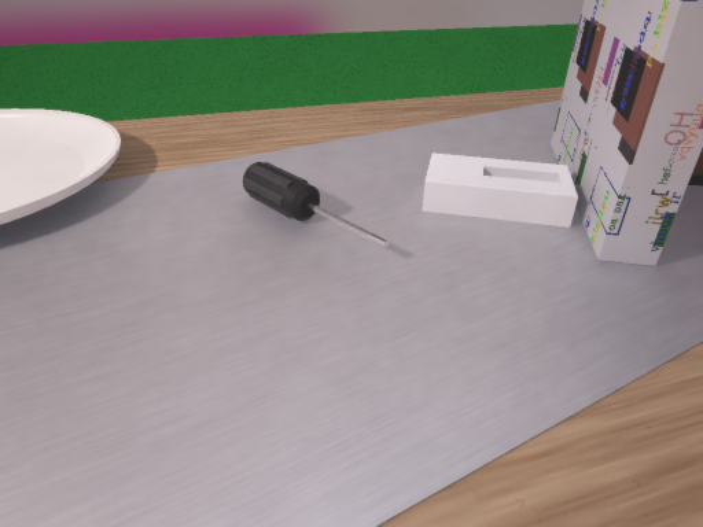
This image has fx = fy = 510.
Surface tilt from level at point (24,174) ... 0°
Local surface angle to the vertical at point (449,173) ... 90°
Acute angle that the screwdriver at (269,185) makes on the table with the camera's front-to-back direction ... 45°
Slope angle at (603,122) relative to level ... 90°
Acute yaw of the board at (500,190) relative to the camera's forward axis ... 78°
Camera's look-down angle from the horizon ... 33°
